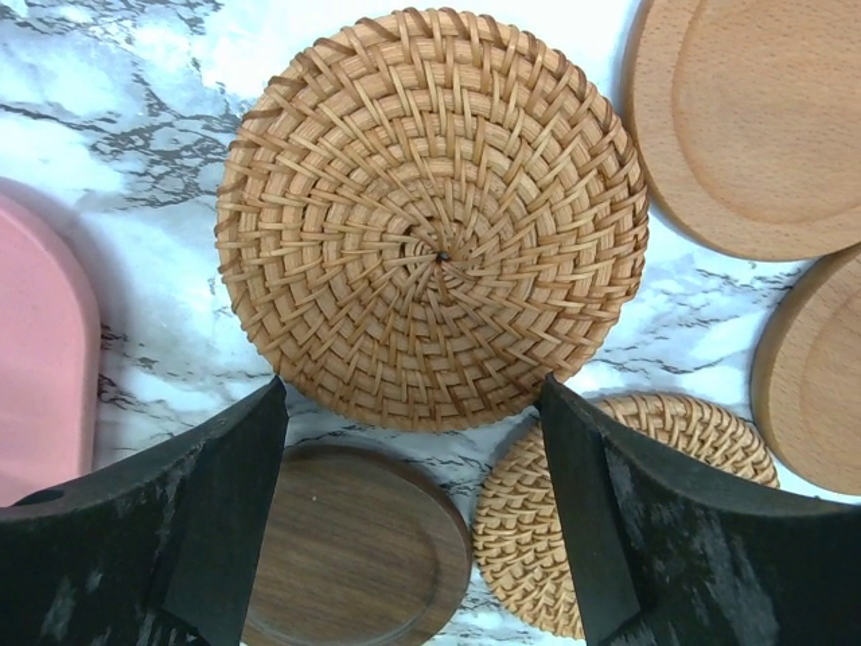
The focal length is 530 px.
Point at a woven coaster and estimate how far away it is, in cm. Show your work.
Pixel: (432, 234)
Endpoints: (304, 392), (553, 50)
Apparent size = √((553 - 304)² + (392 - 50)²) = 423 px
Physical size ≈ 10.3 cm
Depth = focal length · physical size / apparent size = 530 · 10.3 / 423 = 12.9 cm
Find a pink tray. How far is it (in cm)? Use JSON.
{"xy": [49, 312], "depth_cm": 14.0}
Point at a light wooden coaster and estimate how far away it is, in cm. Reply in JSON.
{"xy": [743, 108], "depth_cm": 12.6}
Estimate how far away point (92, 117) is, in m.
0.13
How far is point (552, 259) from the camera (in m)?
0.13
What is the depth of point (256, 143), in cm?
12.2
